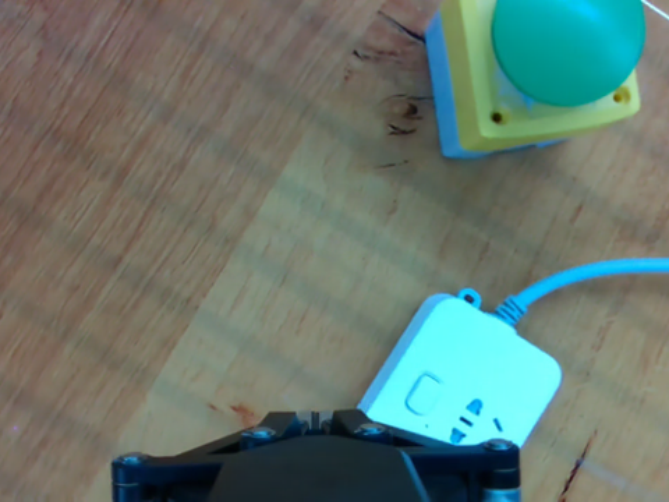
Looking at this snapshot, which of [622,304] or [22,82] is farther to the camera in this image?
[622,304]

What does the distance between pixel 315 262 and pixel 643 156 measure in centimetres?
18.4

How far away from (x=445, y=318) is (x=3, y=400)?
22.2cm

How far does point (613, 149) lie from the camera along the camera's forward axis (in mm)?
341

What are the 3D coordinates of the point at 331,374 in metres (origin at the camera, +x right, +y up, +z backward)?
(-0.002, -0.064, -0.327)

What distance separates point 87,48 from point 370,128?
0.483ft

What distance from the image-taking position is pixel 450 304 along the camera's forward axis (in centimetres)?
30.2

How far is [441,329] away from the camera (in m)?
0.301

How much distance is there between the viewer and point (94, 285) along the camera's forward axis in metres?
0.315

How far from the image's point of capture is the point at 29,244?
1.021ft

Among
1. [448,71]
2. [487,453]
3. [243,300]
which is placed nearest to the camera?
[487,453]

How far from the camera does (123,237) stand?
316mm

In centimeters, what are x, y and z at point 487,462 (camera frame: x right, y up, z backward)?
(3.2, -4.4, -13.2)

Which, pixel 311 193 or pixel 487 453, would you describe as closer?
pixel 487 453

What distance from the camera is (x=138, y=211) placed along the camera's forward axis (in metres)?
0.317

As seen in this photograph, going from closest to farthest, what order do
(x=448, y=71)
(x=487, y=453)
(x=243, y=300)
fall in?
(x=487, y=453) < (x=448, y=71) < (x=243, y=300)

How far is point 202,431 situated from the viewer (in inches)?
12.61

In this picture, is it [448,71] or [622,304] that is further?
[622,304]

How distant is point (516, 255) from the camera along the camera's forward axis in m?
0.336

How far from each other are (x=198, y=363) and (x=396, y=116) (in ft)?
0.536

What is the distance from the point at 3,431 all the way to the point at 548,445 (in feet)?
0.922

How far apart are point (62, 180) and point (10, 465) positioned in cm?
14.4

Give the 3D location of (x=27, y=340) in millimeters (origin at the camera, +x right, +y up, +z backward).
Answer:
(-153, -45, -311)
